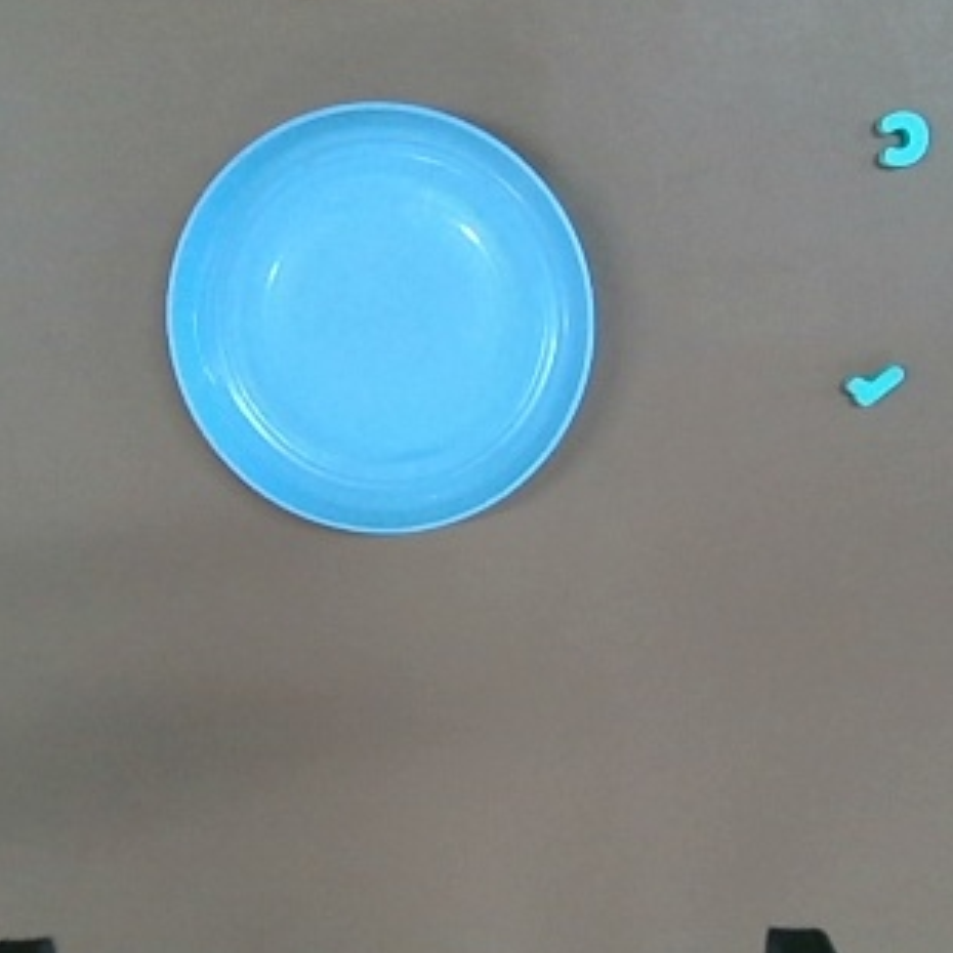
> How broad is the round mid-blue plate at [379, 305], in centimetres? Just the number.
19.6
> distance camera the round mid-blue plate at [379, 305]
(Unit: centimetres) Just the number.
56.9
